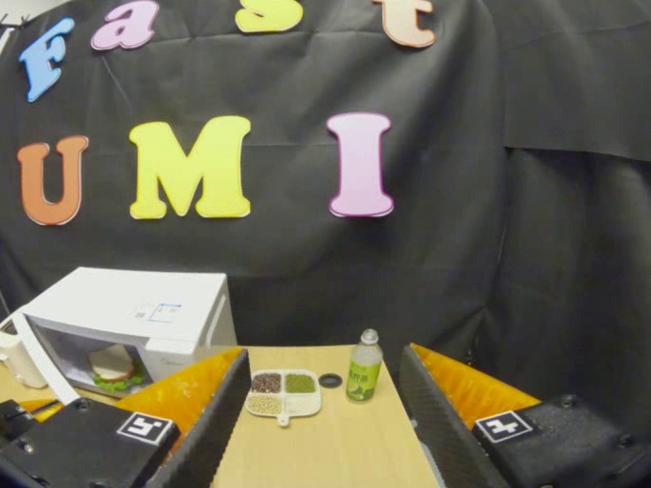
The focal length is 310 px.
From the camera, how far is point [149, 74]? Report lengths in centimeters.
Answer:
62.0 centimeters.
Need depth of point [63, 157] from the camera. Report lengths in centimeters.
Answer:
59.6 centimeters.
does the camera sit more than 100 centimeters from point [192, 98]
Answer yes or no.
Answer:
No.
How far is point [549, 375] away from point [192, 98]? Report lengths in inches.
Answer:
49.6 inches.
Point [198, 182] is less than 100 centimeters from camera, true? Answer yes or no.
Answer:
Yes.
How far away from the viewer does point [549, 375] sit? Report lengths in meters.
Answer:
0.550 meters.
